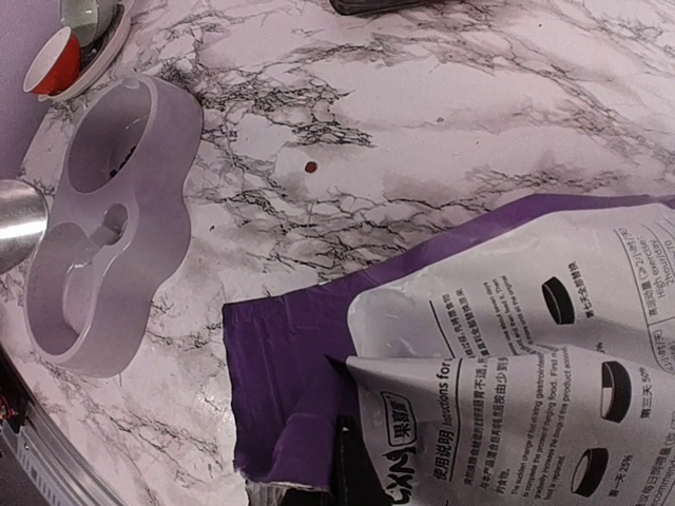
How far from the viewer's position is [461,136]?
9.80 inches

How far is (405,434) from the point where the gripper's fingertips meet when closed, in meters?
0.02

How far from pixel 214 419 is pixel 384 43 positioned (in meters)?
0.34

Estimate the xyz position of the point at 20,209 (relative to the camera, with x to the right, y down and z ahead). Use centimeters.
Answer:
(-15.8, -2.1, 13.9)

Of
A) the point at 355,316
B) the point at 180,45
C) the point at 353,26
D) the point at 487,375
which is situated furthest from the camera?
the point at 180,45

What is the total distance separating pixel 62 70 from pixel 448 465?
1.968 ft

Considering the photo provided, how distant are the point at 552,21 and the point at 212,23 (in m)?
0.37

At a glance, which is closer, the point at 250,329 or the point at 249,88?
the point at 250,329

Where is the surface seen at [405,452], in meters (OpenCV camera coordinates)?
(0.023, 0.061, 0.096)

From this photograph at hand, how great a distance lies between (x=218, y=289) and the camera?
273 mm

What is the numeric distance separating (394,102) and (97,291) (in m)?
0.28

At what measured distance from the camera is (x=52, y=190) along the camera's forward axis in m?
0.38

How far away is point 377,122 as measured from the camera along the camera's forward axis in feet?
0.89

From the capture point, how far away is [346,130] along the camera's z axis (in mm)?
275

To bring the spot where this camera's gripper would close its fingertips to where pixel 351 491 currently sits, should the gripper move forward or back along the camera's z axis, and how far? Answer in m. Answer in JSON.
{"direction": "back", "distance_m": 0.030}

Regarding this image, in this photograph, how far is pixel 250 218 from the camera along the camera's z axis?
0.28m

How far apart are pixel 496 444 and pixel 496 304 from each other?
0.142 feet

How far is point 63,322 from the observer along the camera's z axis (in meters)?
0.30

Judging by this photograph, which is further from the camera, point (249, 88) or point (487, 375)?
point (249, 88)

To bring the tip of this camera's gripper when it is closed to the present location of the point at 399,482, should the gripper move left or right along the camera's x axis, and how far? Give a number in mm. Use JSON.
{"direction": "right", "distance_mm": 20}

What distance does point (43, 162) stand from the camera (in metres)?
0.41

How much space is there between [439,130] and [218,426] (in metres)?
0.28

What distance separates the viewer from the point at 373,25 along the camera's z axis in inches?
11.65

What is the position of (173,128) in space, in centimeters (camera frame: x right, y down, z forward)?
(-13.6, -10.7, 28.8)

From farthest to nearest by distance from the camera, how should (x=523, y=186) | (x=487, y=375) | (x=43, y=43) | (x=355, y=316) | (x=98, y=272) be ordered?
1. (x=43, y=43)
2. (x=98, y=272)
3. (x=523, y=186)
4. (x=355, y=316)
5. (x=487, y=375)

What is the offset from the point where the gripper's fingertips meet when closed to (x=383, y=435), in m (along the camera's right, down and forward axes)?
(0.015, 0.003, 0.003)

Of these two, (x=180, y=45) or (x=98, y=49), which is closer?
(x=180, y=45)
